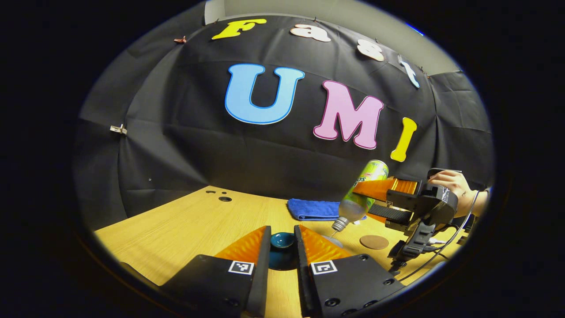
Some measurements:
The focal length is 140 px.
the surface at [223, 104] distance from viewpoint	54 cm
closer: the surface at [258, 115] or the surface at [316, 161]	The surface at [258, 115]
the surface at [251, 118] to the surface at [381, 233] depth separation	21 cm
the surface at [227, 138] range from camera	59 cm
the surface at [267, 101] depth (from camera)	57 cm
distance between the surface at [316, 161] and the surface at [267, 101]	39 cm
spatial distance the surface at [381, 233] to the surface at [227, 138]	76 cm
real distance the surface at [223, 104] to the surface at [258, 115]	17 cm
